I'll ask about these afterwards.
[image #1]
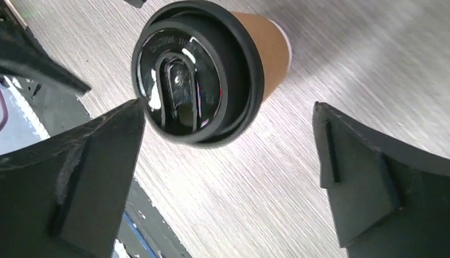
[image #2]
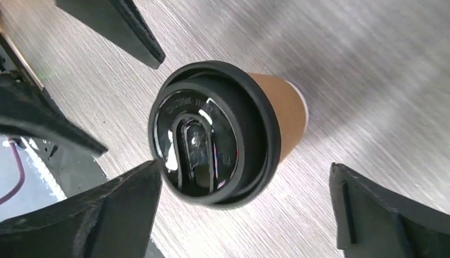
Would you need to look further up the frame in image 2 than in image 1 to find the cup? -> No
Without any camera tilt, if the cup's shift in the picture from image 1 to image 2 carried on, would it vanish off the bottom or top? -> Bottom
